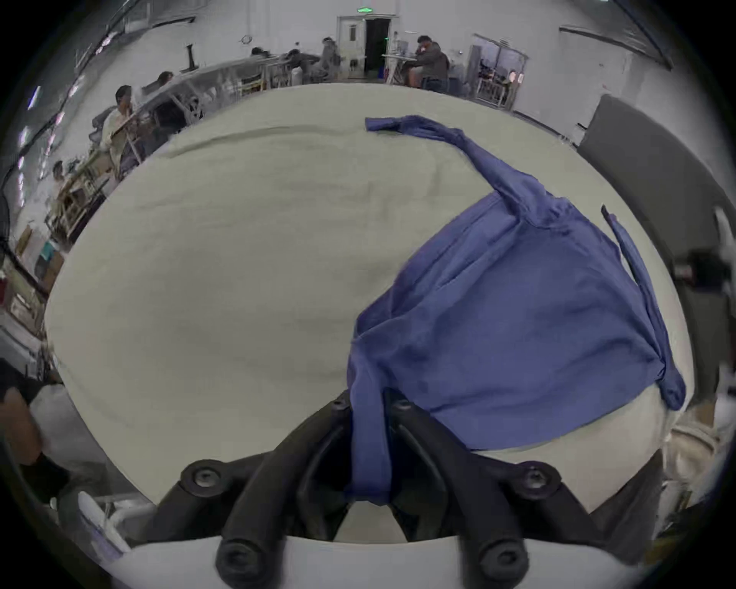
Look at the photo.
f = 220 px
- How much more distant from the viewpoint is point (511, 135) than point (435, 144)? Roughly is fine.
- 0.15 metres.
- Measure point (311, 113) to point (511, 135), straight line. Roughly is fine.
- 0.58 metres.
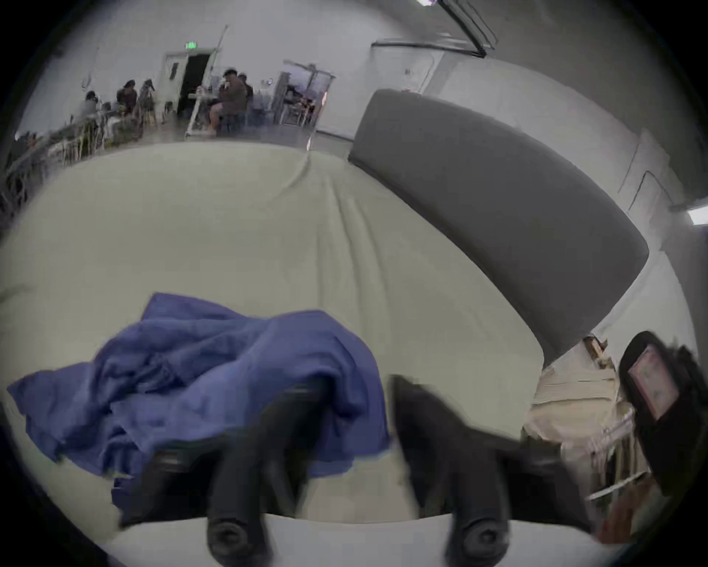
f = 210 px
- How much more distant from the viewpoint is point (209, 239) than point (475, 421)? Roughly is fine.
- 0.06 metres.
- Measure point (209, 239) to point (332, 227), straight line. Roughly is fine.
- 0.27 metres.
